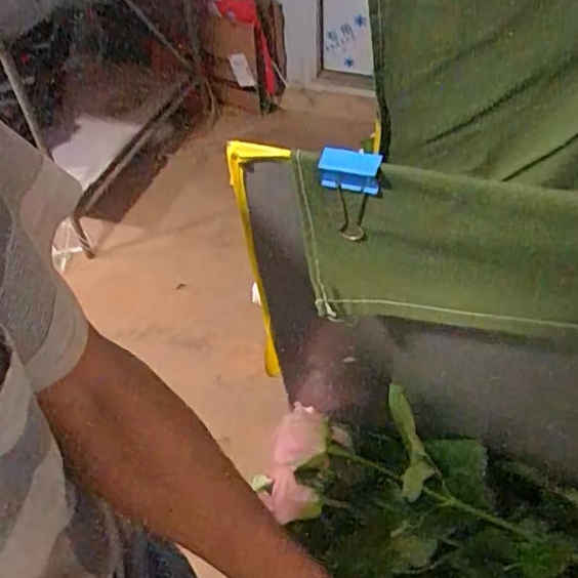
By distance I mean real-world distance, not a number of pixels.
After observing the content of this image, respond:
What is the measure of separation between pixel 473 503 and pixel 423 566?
65mm

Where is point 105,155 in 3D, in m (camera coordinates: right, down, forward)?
(-0.538, -0.391, 1.789)

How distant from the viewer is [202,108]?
5.752 ft

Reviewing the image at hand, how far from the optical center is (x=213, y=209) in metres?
1.648

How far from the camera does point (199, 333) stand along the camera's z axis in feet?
5.284

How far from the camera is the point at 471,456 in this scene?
0.494m

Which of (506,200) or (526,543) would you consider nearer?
(506,200)

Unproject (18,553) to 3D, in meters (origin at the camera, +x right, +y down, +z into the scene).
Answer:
(-0.136, 0.134, 0.309)

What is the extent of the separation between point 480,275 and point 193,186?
55.97 inches

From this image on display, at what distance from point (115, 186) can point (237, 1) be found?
622 mm

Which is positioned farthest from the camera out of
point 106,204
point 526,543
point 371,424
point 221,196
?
point 106,204

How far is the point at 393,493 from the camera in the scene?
50.9 cm

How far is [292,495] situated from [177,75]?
1499mm

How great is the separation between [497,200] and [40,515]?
0.287 metres

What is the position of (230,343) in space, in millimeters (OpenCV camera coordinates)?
(-153, 142, 1590)

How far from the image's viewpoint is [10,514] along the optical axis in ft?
0.972

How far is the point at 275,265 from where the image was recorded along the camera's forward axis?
1.355 feet

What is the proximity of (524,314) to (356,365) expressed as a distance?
16.0 centimetres

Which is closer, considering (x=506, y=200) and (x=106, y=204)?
(x=506, y=200)

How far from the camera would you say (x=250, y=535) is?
16.35 inches

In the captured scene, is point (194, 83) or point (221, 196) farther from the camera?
point (194, 83)

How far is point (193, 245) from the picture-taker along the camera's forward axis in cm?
166.9

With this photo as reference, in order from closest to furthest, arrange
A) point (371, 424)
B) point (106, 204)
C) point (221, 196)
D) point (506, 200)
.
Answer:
point (506, 200) → point (371, 424) → point (221, 196) → point (106, 204)
